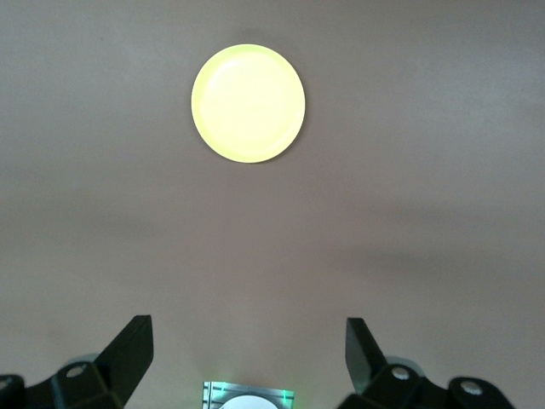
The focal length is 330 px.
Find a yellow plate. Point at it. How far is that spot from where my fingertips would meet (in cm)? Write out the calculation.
Where the fingertips would meet: pixel (252, 325), depth ≈ 16.4 cm
Yellow plate: pixel (249, 94), depth ≈ 54.2 cm
Ahead = object depth − fingertip depth = 54.2 − 16.4 = 37.8 cm
Right of the fingertips ≈ -3.1 cm
Down from the fingertips ≈ -24.4 cm
Straight-line distance = √(ahead² + right² + down²) = √(37.8² + (-3.1)² + (-24.4)²) = 45.1 cm
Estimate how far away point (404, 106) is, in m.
0.542
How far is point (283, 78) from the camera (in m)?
0.531
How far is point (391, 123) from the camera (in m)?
0.549
